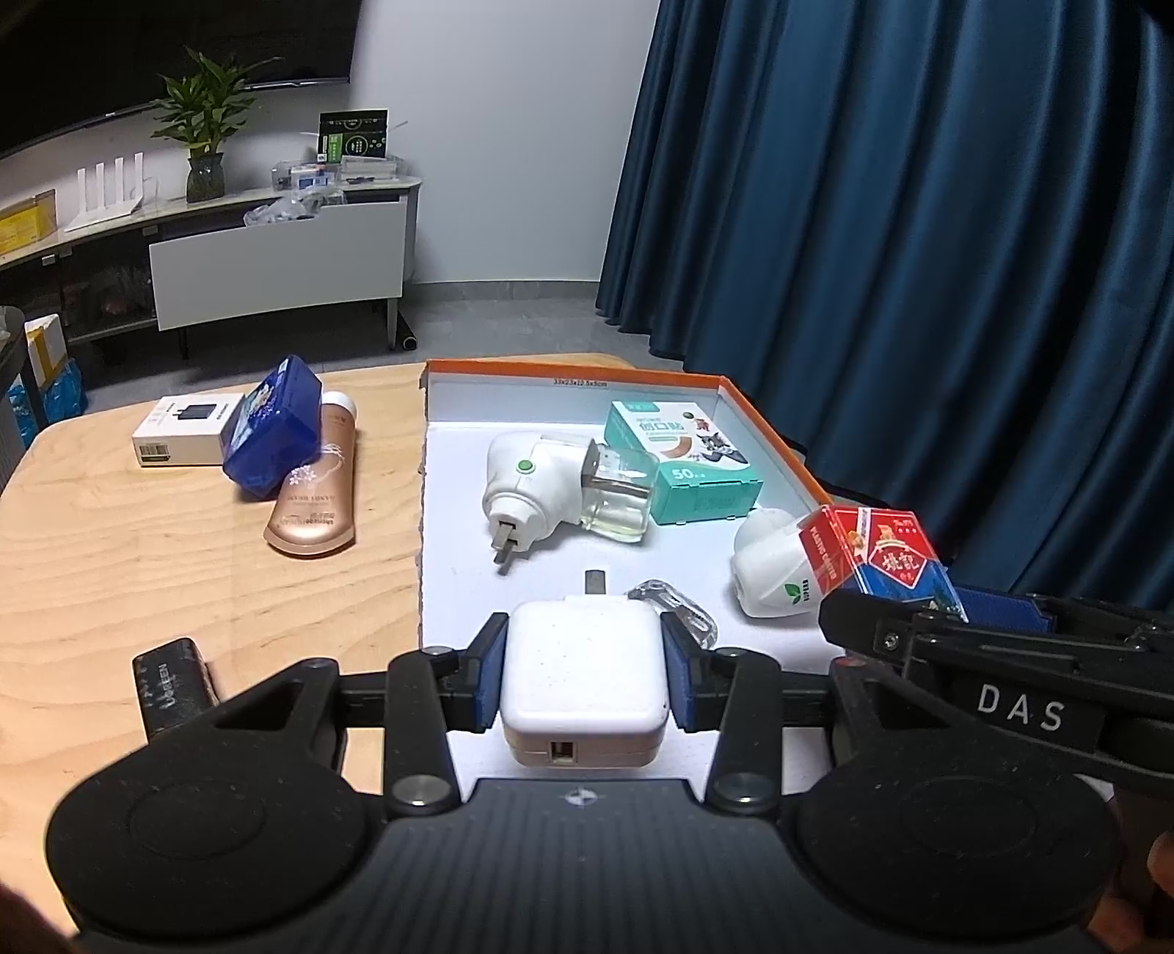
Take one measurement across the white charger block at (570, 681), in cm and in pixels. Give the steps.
Physical span ~ 3.7 cm
Endpoints: (502, 681), (666, 681)
Span in the image = 666 - 502 = 164 px
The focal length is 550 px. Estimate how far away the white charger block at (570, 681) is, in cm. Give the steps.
Depth = focal length * physical span / span in the image = 550 * 3.7 / 164 = 12.4 cm
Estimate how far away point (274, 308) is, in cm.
103.5
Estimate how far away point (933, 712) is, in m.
0.072
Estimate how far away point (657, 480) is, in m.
0.322
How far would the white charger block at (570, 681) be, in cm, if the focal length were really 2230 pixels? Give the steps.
Depth = focal length * physical span / span in the image = 2230 * 3.7 / 164 = 50.3 cm
